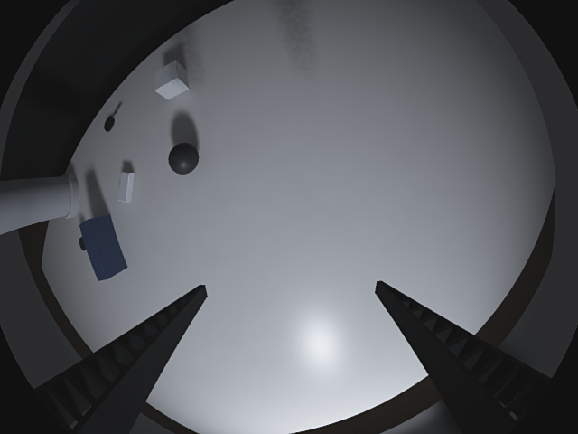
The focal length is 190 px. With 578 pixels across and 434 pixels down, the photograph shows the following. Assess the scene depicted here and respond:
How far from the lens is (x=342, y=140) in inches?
8.04

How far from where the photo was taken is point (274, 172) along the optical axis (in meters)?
0.209

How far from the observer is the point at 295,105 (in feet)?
0.646

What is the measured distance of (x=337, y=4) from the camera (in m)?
0.165

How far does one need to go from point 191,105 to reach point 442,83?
38.2 centimetres

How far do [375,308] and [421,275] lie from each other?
8.8 centimetres

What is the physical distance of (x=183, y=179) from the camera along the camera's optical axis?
0.208 meters

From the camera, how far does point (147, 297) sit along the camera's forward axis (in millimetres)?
234

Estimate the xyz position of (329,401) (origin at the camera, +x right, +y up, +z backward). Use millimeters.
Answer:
(91, -417, -284)

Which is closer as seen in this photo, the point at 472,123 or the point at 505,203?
the point at 472,123

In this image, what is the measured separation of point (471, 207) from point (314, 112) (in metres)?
0.299

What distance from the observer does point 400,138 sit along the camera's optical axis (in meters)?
0.204

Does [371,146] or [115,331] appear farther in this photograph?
[115,331]

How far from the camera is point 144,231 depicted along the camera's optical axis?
0.711 feet

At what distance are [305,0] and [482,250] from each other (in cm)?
54.4

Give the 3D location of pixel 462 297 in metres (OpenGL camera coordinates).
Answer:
(0.348, -0.160, -0.248)

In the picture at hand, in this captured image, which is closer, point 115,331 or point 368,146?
point 368,146

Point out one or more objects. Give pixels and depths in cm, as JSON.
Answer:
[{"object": "cube", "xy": [171, 80], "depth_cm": 15.5}, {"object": "ball", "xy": [183, 158], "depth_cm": 17.2}, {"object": "key", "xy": [111, 119], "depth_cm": 18.4}, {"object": "block", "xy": [125, 186], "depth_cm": 19.5}]
